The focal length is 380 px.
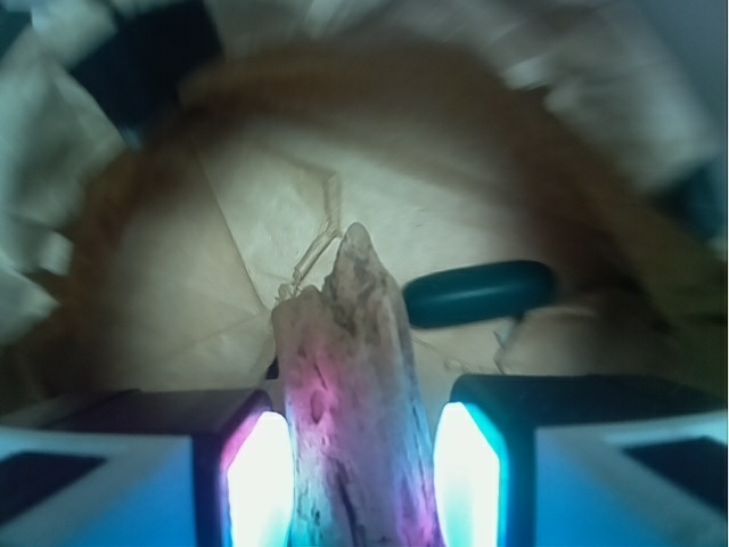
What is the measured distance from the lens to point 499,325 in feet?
0.637

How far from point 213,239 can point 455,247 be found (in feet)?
0.416

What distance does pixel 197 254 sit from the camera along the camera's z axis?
0.198 metres

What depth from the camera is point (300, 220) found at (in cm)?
19.9

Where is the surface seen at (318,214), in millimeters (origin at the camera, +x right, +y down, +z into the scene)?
(-15, -34, 198)

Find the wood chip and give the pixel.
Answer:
[354,386]

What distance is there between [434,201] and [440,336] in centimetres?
7.0

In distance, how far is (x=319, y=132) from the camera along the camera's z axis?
192 mm

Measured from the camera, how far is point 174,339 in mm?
197

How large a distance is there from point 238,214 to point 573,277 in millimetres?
179

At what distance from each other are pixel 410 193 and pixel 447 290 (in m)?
0.053

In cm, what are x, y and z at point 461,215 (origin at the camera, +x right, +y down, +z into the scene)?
(6.0, -3.3, 19.4)

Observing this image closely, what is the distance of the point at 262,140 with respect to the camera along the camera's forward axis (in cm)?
19.8

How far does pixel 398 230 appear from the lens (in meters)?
0.195

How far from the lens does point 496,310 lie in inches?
7.54
